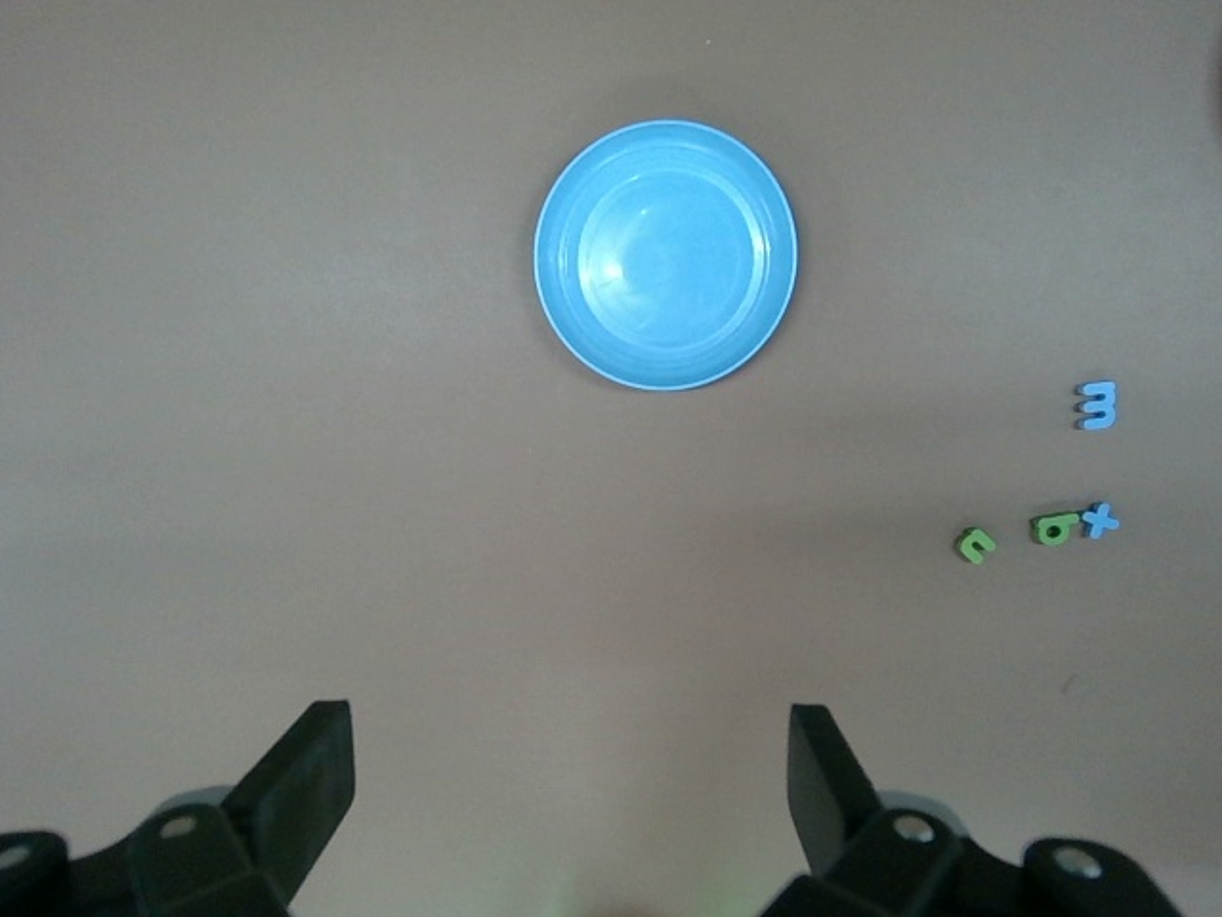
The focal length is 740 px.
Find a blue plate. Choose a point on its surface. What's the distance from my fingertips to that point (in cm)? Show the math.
Where the fingertips would meet: at (570, 746), depth ≈ 16.4 cm
Blue plate: at (669, 237), depth ≈ 57.5 cm
Ahead = object depth - fingertip depth = 57.5 - 16.4 = 41.1 cm
Right of the fingertips ≈ 5.1 cm
Down from the fingertips ≈ -24.0 cm
Distance = √(ahead² + right² + down²) = √(41.1² + 5.1² + (-24.0)²) = 47.9 cm
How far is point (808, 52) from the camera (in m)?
0.55
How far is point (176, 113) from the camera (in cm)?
58.9
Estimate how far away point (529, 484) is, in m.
0.62
